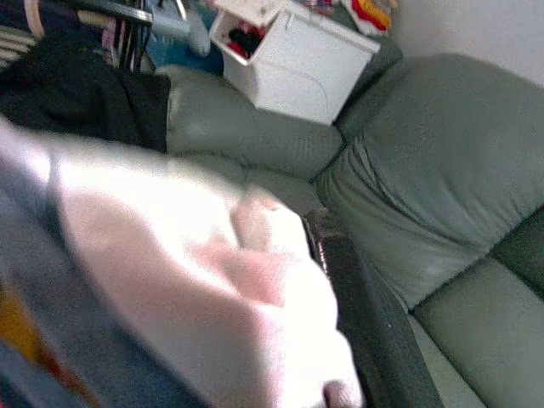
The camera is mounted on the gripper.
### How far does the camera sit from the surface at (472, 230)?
It's roughly 778mm from the lens.

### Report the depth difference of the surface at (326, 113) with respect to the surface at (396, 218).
Something like 212mm.

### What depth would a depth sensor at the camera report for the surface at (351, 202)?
I'd estimate 904mm.

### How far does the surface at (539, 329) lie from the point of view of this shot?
The camera is 658mm from the surface at (539, 329).

